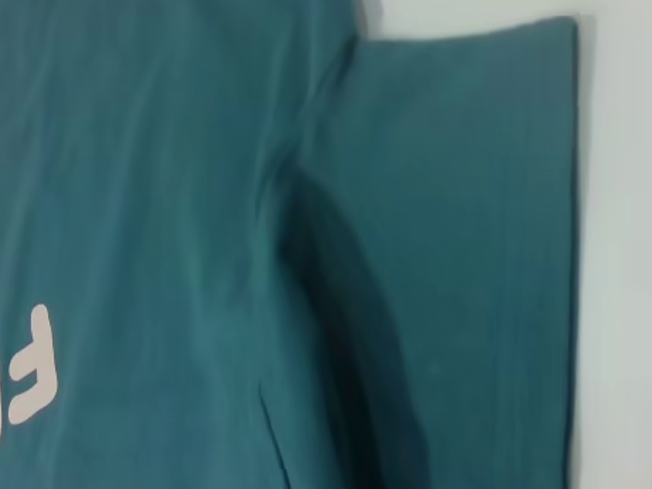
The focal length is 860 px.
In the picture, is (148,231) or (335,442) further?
(148,231)

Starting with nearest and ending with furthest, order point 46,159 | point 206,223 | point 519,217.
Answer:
point 519,217 < point 206,223 < point 46,159

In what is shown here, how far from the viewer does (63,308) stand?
370 millimetres

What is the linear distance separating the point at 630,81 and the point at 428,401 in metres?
0.108

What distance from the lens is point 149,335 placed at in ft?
1.093

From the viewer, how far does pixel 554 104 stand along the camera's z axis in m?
0.256

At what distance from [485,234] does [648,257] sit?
47 millimetres

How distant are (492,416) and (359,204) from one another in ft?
0.280

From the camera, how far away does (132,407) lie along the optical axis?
1.078 feet

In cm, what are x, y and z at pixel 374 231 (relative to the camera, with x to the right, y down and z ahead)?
(1.6, -0.4, 28.2)

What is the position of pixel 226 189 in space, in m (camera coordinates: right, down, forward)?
(-0.038, -0.021, 0.327)

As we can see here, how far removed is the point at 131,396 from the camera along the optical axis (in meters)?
0.331

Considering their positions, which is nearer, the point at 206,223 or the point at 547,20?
the point at 547,20

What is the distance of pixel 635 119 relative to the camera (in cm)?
24.3

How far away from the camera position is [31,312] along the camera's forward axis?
15.08 inches

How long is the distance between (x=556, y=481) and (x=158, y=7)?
0.871ft

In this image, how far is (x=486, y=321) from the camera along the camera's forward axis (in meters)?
0.251

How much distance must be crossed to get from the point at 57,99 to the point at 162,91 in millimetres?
75

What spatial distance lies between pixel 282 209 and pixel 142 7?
14.9cm

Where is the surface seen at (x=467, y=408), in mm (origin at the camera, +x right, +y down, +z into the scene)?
(41, 47, 247)

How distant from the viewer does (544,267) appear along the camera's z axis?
246 mm

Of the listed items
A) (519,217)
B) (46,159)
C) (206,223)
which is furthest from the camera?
(46,159)

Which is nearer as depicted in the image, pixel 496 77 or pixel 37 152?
pixel 496 77
